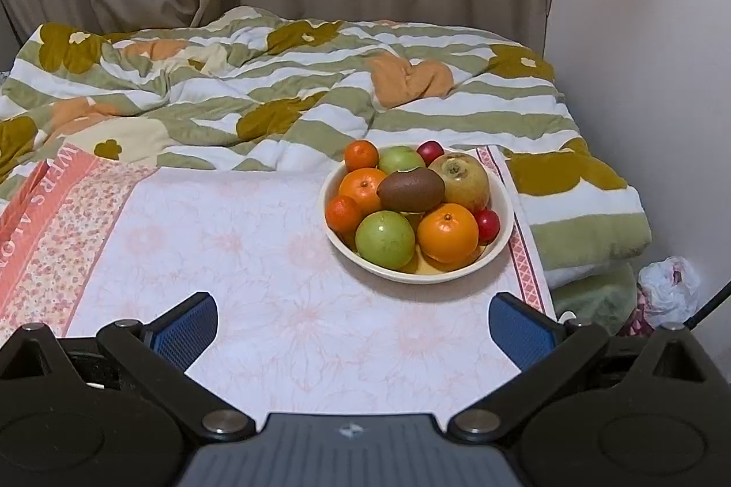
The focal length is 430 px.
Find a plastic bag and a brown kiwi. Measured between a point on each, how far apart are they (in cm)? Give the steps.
Plastic bag: pixel (668, 283), depth ≈ 66.0 cm
Brown kiwi: pixel (418, 190), depth ≈ 38.8 cm
Difference in the image plane ≈ 59.1 cm
Depth difference = 66.0 - 38.8 = 27.2 cm
Straight-line distance = √(difference in the image plane² + depth difference²) = √(59.1² + 27.2²) = 65.1 cm
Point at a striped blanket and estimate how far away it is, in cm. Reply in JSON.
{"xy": [249, 91], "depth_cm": 105.0}
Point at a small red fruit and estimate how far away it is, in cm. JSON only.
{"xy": [489, 223], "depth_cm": 40.9}
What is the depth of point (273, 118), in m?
0.90
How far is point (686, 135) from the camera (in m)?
0.66
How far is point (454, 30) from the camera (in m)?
1.30
